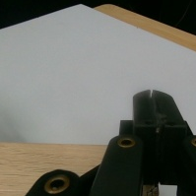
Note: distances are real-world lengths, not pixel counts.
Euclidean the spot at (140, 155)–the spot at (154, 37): 40 centimetres
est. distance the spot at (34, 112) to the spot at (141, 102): 22 centimetres
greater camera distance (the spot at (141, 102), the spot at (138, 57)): the spot at (138, 57)
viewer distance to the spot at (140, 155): 6 centimetres
